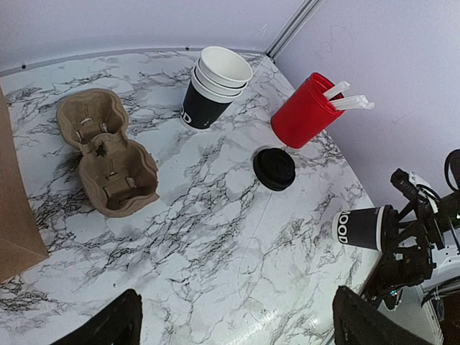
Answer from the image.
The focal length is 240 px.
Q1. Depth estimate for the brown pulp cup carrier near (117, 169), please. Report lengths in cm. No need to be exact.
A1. roughly 33 centimetres

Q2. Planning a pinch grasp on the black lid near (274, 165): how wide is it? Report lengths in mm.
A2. roughly 81 millimetres

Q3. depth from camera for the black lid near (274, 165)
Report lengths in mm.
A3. roughly 459 millimetres

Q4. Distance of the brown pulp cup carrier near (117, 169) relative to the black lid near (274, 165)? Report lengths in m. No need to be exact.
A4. roughly 0.28 metres

